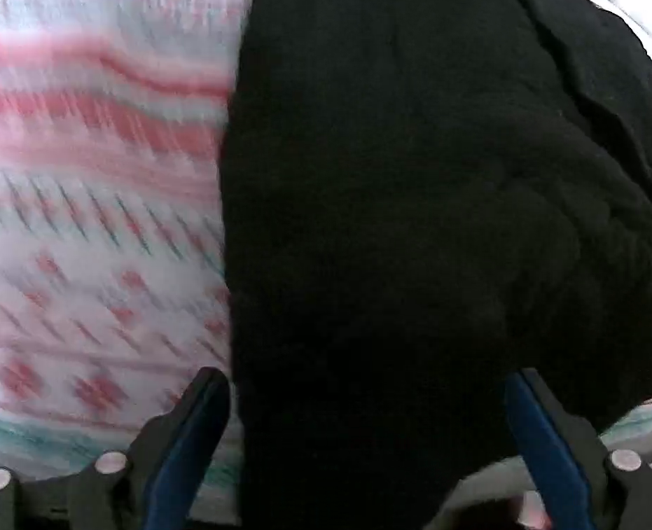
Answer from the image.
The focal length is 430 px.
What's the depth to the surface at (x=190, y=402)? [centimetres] 9.4 centimetres
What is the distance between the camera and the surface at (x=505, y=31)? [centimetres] 26.7 centimetres
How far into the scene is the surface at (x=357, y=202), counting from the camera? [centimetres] 15.6 centimetres
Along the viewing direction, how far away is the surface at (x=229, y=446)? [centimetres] 12.6 centimetres
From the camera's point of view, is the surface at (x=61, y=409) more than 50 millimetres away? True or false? true
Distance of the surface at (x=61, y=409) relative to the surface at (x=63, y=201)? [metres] 0.069 metres
